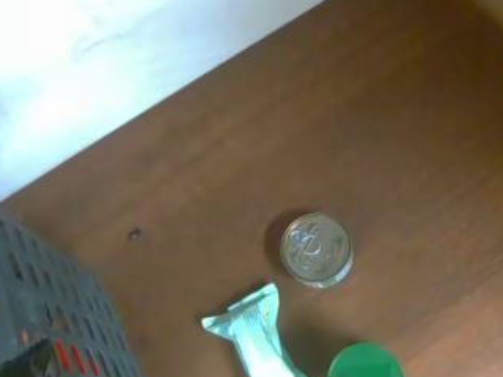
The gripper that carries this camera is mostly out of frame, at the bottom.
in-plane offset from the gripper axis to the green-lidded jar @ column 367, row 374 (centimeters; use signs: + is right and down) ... (+3, +26)
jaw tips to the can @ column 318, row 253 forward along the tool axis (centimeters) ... 38
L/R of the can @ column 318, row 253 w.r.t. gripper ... left
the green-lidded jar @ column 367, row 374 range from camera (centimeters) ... 44
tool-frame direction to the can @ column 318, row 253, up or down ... down
